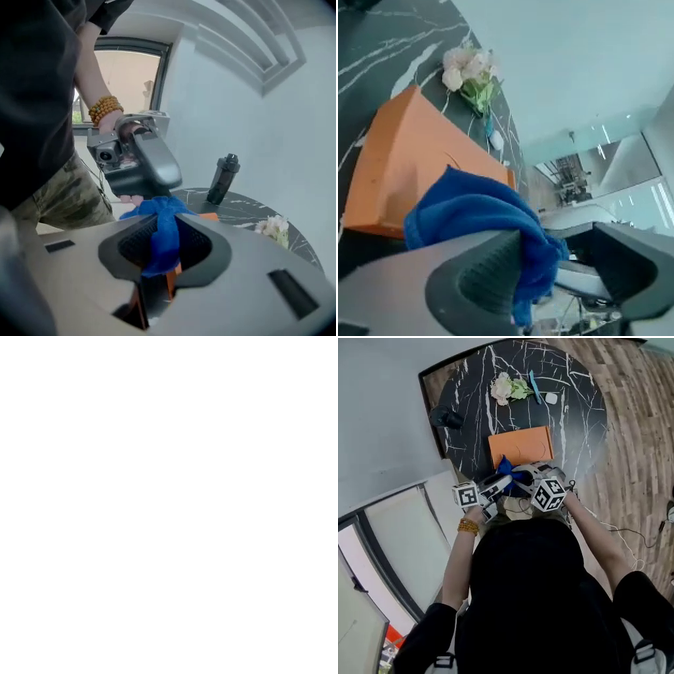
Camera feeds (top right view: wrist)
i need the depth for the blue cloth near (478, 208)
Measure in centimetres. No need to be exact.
11 centimetres

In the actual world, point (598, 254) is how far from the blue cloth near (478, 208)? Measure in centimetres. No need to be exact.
9 centimetres

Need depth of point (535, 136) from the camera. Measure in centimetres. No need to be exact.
198 centimetres

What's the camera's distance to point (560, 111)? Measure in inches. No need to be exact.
62 inches

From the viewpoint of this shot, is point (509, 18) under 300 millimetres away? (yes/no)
no

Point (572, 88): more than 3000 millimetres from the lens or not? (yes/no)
no

